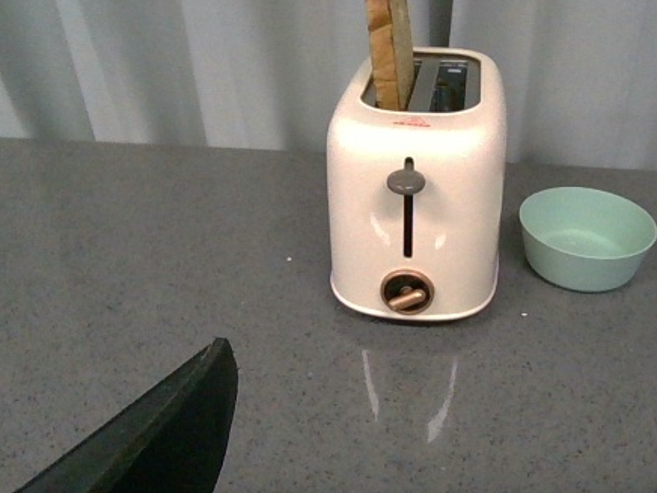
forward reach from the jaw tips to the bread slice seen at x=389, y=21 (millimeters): 365
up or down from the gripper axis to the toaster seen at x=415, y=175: down
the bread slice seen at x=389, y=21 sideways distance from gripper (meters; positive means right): -0.027
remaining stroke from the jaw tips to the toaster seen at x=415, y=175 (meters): 0.272
